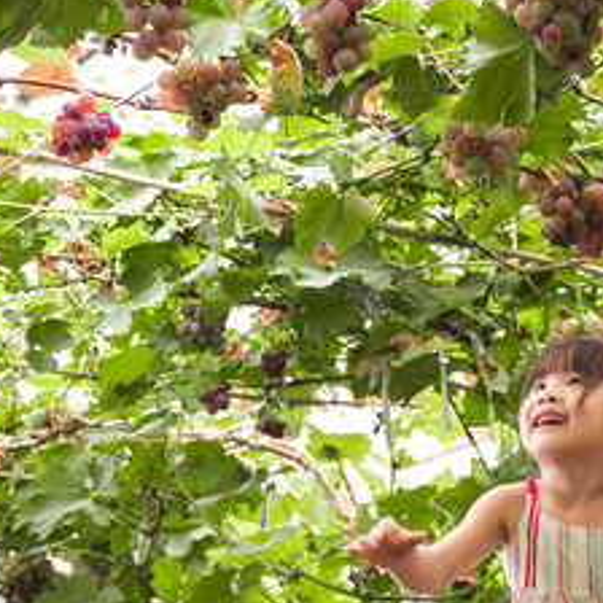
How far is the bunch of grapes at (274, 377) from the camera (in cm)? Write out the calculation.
Opposite edges: (273, 349), (271, 437)
Physical size ≈ 14.6 cm
Apparent size = √((273 − 271)² + (437 − 349)²) = 88 px
Focal length ≈ 1400 px
Depth = focal length × physical size ÷ apparent size = 1400 × 14.6 ÷ 88 = 232.3 cm
